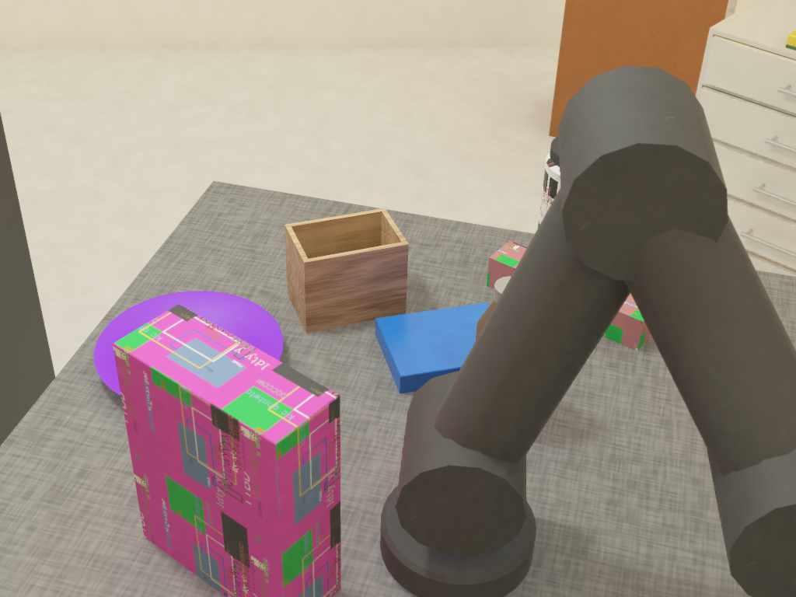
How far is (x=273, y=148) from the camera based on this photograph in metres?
3.066

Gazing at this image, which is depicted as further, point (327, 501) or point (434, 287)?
point (434, 287)

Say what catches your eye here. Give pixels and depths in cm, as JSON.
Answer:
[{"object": "box", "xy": [427, 343], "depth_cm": 108.1}]

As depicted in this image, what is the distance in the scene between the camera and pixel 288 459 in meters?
0.718

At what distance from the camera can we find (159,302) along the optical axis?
3.706ft

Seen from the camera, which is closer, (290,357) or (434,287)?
(290,357)

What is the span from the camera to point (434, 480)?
0.782m

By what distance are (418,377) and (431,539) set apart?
0.817 feet

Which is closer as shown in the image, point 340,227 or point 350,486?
point 350,486

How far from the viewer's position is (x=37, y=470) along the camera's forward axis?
95.7cm

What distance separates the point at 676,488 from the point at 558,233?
374 mm

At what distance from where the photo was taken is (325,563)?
0.822 m

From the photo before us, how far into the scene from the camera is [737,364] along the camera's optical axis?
2.094 feet

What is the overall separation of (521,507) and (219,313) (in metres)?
0.456

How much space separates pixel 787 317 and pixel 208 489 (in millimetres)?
685

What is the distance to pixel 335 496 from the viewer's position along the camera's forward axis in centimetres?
79.2

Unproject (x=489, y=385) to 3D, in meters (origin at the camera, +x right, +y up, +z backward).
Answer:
(0.064, -0.061, -0.756)

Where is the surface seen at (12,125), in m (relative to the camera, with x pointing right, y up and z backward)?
(-1.111, 0.498, -3.129)
